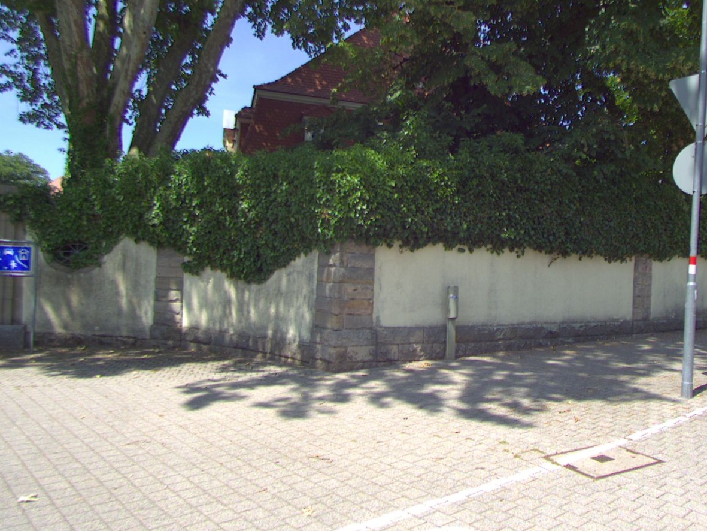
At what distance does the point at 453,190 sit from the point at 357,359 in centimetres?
279

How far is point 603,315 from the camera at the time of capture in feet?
35.2

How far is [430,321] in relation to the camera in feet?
29.3

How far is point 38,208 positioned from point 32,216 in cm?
17

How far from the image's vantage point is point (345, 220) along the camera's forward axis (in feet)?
26.6

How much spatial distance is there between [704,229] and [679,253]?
75 centimetres

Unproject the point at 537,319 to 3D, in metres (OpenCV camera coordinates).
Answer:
(3.15, 0.88, 9.93)

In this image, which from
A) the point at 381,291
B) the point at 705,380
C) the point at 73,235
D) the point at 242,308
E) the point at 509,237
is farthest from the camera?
the point at 73,235

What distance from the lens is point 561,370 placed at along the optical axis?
307 inches

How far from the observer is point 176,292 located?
10.9 metres

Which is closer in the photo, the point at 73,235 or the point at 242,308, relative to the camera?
the point at 242,308

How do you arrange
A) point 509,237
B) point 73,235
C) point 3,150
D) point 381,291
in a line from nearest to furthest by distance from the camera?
1. point 381,291
2. point 509,237
3. point 73,235
4. point 3,150

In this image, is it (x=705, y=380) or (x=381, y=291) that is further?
(x=381, y=291)

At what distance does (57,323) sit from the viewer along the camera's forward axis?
11479 mm

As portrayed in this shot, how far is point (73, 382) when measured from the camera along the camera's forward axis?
767 cm

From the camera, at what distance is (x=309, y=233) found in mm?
8578

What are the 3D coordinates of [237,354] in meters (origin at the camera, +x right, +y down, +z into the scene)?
(-1.88, 1.41, 10.01)

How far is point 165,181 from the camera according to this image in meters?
10.8

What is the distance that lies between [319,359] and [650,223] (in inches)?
271

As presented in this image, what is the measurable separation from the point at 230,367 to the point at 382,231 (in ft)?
9.38

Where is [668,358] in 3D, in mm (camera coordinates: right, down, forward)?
(4759, 1341, 8551)

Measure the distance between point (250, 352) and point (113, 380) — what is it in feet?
8.57

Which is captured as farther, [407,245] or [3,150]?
[3,150]
